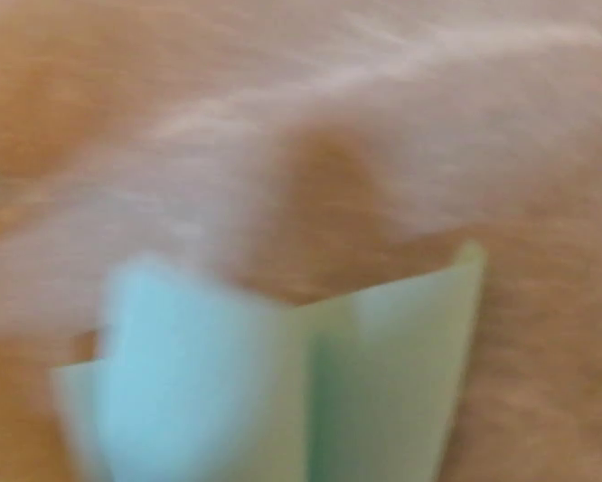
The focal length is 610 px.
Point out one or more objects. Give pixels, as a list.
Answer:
- paper plane [272,446]

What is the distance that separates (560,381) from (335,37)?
68mm

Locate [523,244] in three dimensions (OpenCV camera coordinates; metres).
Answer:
(0.034, 0.000, 0.087)

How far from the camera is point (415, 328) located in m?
0.093

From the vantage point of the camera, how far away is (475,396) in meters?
0.088

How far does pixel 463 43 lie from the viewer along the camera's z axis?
0.094 m

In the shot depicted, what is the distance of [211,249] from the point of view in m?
0.112

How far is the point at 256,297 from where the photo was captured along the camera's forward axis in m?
0.106

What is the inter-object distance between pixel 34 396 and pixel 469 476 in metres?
0.101

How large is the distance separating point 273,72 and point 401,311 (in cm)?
4.9

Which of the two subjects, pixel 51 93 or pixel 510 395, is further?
pixel 51 93

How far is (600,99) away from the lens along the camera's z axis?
83mm

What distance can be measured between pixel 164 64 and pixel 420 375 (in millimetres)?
80

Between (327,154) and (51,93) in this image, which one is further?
(51,93)

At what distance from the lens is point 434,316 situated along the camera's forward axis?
92 mm

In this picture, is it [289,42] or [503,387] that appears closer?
[503,387]

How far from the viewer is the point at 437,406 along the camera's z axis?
90mm

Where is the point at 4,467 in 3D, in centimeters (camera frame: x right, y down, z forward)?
(-7.6, 5.8, 13.5)
